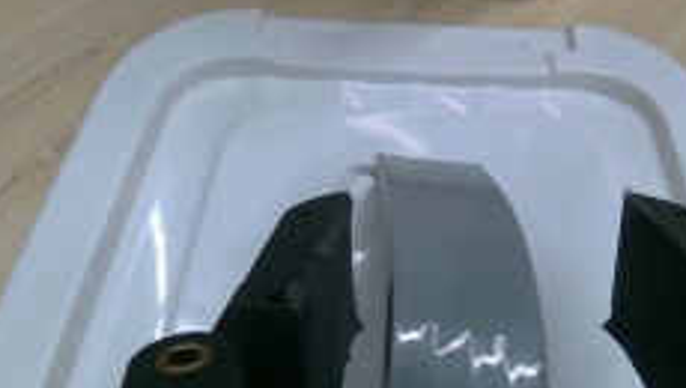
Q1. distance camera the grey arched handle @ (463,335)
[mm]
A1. The grey arched handle @ (463,335) is at a depth of 87mm.

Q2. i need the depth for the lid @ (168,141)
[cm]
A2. The lid @ (168,141) has a depth from the camera of 18.2cm.

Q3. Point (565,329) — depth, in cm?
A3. From the lens, point (565,329) is about 14.5cm away.

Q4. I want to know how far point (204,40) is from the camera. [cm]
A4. Relative to the camera, point (204,40) sits at a depth of 19.7cm.

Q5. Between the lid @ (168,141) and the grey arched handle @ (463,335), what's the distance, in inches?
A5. The estimated distance from the grey arched handle @ (463,335) to the lid @ (168,141) is 4.7in.

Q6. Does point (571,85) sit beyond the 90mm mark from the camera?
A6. Yep.

